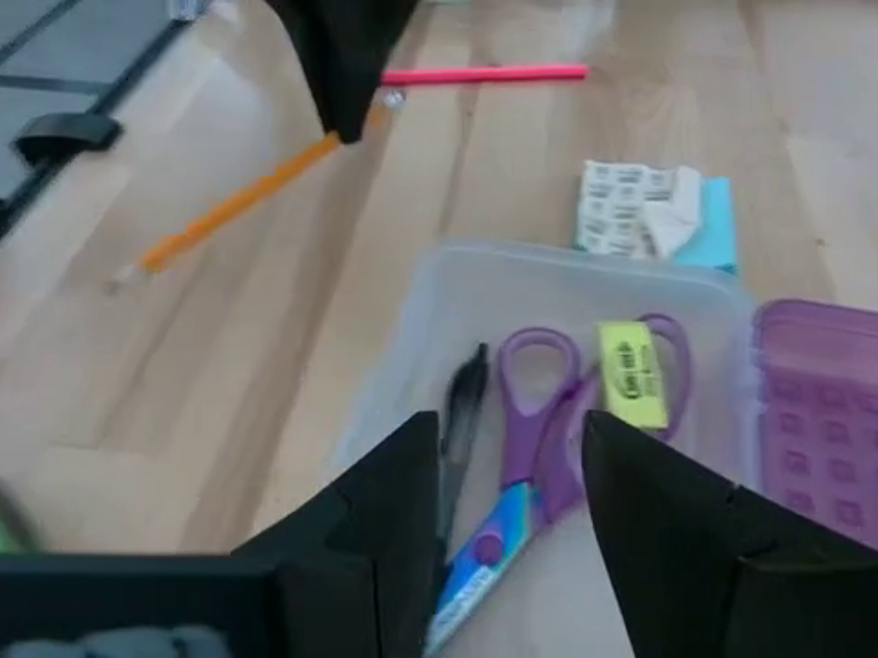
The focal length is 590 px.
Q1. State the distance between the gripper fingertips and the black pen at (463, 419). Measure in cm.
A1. 11.9

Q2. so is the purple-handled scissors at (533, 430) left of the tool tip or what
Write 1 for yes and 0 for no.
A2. 0

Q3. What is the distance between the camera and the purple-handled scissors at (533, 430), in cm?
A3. 21.8

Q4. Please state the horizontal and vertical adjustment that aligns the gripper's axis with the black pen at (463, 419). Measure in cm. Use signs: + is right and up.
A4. (-0.7, -5.5)

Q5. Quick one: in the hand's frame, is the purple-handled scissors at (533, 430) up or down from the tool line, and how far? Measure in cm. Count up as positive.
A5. -5.5

